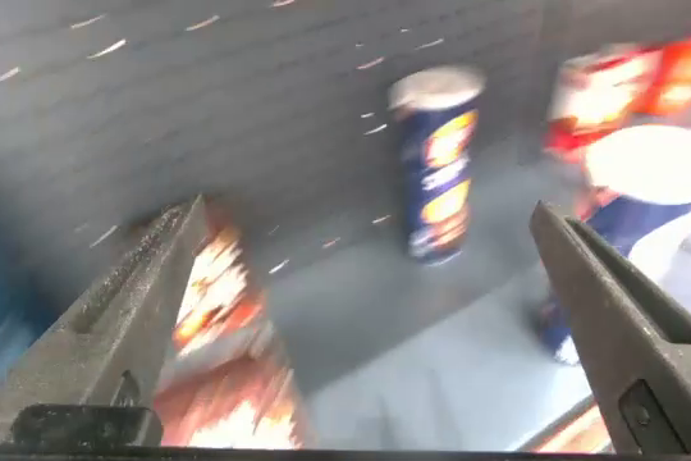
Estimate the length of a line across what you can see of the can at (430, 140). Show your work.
Real span ≈ 20.8 cm
Opposite edges: (417, 259), (439, 67)
Span in the image = sqrt((439 - 417)^2 + (259 - 67)^2) = 193 px
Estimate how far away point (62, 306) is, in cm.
40.2
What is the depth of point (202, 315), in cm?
42.3
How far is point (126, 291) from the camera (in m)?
0.085
